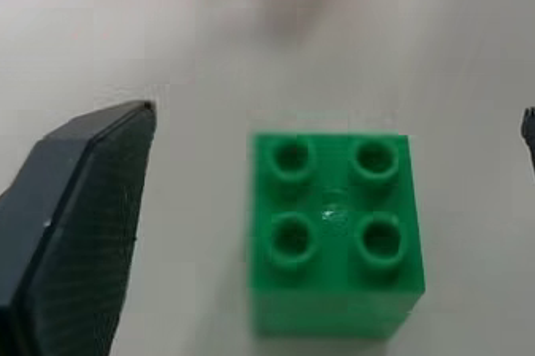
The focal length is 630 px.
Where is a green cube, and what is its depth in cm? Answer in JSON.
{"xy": [335, 234], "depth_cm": 12.1}
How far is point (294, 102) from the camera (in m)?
0.178
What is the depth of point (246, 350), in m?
0.136
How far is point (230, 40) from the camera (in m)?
0.193
